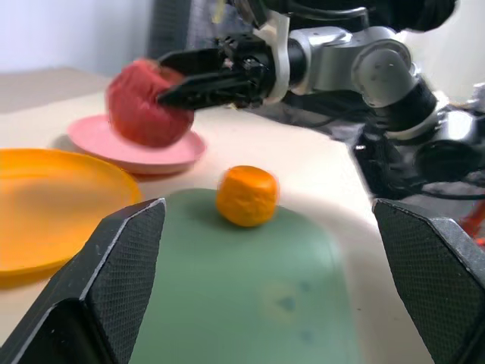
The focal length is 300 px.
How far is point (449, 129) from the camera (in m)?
0.30
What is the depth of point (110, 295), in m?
0.06
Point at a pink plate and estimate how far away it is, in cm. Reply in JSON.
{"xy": [92, 133], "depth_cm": 43.3}
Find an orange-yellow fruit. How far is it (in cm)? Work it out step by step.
Position in the image: (248, 193)
Edges: (219, 187), (276, 206)
Span in the image = sqrt((276 - 219)^2 + (206 - 187)^2) = 60 px
Real span ≈ 6.5 cm
Depth = focal length * real span / span in the image = 300 * 6.5 / 60 = 32.5 cm
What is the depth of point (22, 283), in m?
0.21
